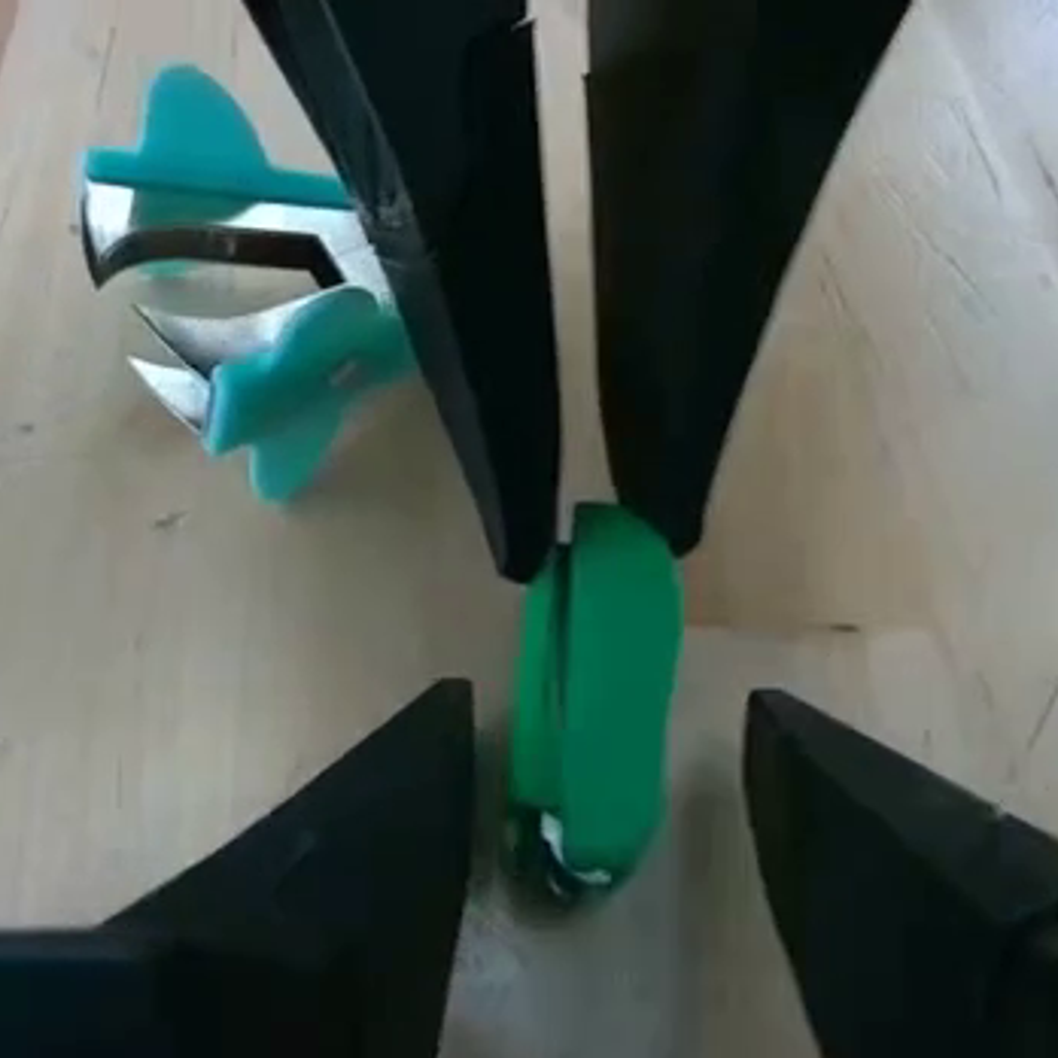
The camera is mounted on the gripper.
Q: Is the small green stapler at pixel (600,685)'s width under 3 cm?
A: Yes.
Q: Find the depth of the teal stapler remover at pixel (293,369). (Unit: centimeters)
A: Approximately 11 cm.
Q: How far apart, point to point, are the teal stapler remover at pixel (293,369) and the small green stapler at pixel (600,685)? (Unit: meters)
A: Approximately 0.05 m.
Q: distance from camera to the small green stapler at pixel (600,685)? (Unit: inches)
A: Approximately 4 in.
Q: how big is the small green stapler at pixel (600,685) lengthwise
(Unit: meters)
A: Approximately 0.04 m.
